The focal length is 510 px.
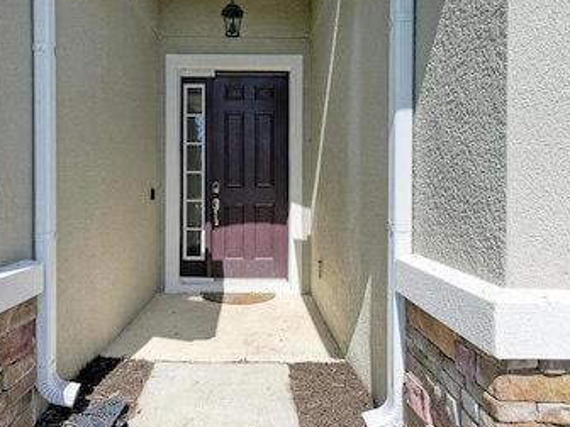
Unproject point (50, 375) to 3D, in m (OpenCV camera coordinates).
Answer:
(-1.19, 0.82, 2.56)

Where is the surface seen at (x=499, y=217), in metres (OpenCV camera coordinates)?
(0.64, 0.01, 1.59)

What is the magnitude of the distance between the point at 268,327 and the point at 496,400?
2.90 m

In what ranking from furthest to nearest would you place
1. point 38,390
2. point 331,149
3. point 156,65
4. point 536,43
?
1. point 156,65
2. point 331,149
3. point 38,390
4. point 536,43

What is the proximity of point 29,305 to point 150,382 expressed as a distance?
1045 millimetres

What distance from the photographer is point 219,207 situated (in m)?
5.62

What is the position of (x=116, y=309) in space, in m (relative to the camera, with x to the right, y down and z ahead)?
(-1.33, 0.74, 3.96)

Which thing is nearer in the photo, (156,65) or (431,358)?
(431,358)

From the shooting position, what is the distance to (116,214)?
3952 millimetres

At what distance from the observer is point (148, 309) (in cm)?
481

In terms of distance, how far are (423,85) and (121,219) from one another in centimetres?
279

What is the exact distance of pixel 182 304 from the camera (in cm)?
505

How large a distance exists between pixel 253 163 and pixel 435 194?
12.1 feet

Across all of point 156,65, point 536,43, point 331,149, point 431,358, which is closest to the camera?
point 536,43

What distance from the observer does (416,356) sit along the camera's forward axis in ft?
7.14

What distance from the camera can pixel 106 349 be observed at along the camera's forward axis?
3651 millimetres

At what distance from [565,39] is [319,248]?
3320mm

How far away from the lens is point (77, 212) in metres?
3.09

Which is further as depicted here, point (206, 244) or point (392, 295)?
point (206, 244)

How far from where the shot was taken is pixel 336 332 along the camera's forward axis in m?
3.95

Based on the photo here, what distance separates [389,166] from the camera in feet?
7.97

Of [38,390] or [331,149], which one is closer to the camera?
[38,390]

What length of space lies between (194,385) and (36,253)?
4.16 ft
